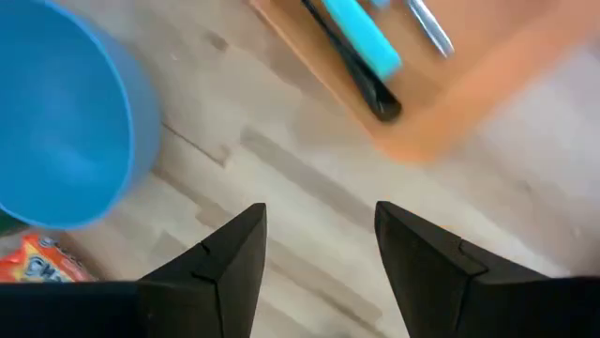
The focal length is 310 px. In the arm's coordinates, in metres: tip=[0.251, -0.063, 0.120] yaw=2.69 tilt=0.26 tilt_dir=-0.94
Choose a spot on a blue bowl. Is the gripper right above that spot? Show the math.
Blue bowl: at (80, 116)
Where the gripper would land: (352, 152)
Error right in the image: about -0.229 m
Error up in the image: about 0.023 m
Image right, in the arm's axes = (cos(yaw), sin(yaw)) = (cos(2.69), sin(2.69)) = (-0.900, 0.436)
Image up, in the arm's axes = (-sin(yaw), cos(yaw)) = (-0.436, -0.900)
Move = error right * image right + error up * image up = -0.229 * (-0.900, 0.436) + 0.023 * (-0.436, -0.900) = (0.196, -0.121) m
Goal = tip + move = (0.251, -0.063) + (0.196, -0.121) = (0.447, -0.184) m
Distance to move = sqrt(0.196^2 + (-0.121)^2) = 0.230 m
Lined up (within 0.02 m)? 0.230 >= 0.02, so no
